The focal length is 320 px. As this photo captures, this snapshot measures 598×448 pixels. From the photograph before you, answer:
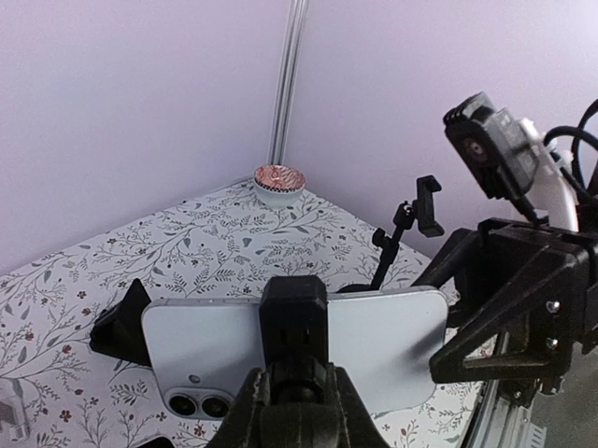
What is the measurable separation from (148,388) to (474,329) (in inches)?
15.13

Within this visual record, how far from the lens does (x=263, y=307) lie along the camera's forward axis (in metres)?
0.119

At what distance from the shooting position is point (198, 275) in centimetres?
52.6

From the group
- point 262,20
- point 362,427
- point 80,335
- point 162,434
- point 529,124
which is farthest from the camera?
point 262,20

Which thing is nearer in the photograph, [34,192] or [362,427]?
[362,427]

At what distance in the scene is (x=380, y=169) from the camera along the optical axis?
74.1 cm

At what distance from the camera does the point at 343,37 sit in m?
0.671

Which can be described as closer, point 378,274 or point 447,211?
point 378,274

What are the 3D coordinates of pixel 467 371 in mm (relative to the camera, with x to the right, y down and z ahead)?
(79, 70, 120)

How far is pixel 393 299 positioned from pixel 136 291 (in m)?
0.335

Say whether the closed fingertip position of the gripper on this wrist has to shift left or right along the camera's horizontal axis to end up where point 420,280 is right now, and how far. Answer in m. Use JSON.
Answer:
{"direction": "right", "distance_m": 0.072}

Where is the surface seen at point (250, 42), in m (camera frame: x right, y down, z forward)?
(-0.106, -0.414, 0.662)

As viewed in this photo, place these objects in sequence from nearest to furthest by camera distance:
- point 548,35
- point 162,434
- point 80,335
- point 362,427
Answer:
point 362,427 → point 162,434 → point 80,335 → point 548,35

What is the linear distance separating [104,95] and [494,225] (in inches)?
23.35

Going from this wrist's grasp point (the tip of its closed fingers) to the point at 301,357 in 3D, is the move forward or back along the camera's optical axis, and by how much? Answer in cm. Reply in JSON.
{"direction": "forward", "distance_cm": 2.1}

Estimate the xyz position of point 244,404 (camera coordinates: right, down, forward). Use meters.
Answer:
(-0.013, 0.048, 0.072)

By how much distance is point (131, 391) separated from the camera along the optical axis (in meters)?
0.329

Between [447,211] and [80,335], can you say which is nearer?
[80,335]

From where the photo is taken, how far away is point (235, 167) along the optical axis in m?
0.823

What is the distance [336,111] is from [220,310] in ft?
2.341

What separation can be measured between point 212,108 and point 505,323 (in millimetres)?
695

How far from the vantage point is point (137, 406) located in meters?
0.314

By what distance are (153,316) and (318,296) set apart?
75 millimetres

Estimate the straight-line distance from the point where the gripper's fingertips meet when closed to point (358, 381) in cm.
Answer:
5.9

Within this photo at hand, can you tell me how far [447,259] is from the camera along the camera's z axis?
175mm

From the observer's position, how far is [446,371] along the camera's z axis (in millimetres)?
121

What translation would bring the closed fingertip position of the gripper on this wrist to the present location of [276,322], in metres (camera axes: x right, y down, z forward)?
(-0.008, -0.012, 0.025)
